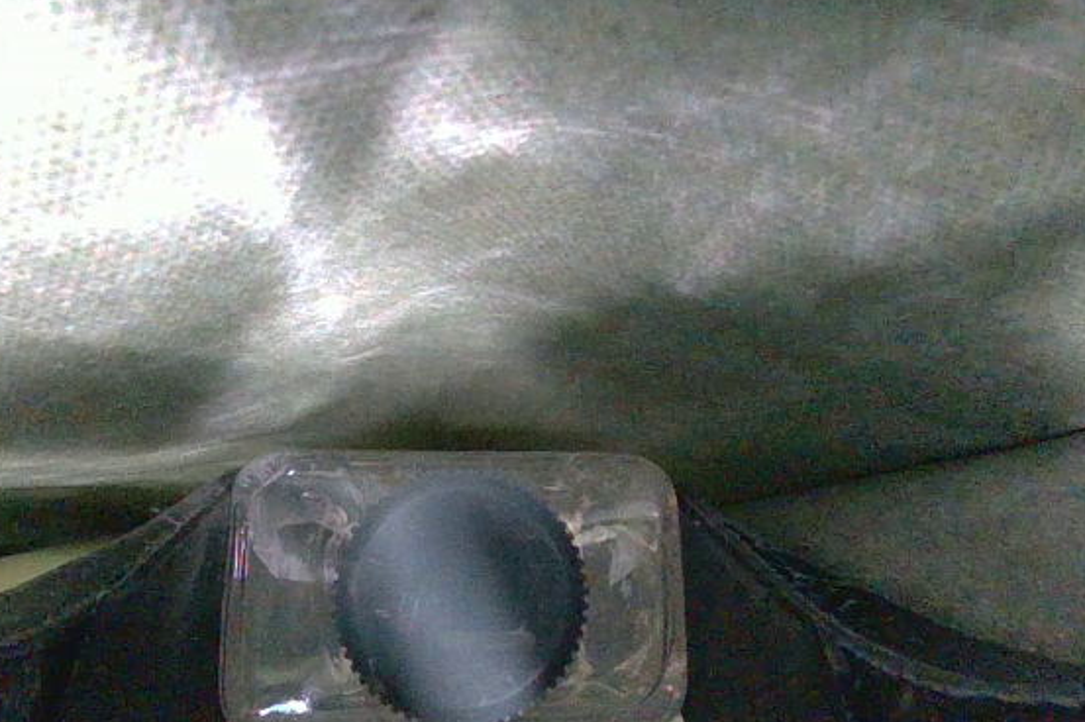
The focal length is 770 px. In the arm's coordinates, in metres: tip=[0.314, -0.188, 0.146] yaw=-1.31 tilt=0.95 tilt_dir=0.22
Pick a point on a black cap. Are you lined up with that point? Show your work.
Black cap: pixel (462, 589)
Spot straight below the gripper: (476, 494)
Error right in the image ≈ -0.005 m
Error up in the image ≈ -0.009 m
Image right, in the arm's axes = (cos(yaw), sin(yaw)) = (cos(-1.31), sin(-1.31)) = (0.258, -0.966)
Image up, in the arm's axes = (-sin(yaw), cos(yaw)) = (0.966, 0.258)
Move = error right × image right + error up × image up = -0.005 × (0.258, -0.966) + (-0.009) × (0.966, 0.258) = (-0.010, 0.003) m
Target = tip + move = (0.314, -0.188) + (-0.010, 0.003) = (0.304, -0.185) m
Length of the move = √((-0.010)² + 0.003²) = 0.010 m
Lined up (within 0.02 m)? 0.010 < 0.02, so yes
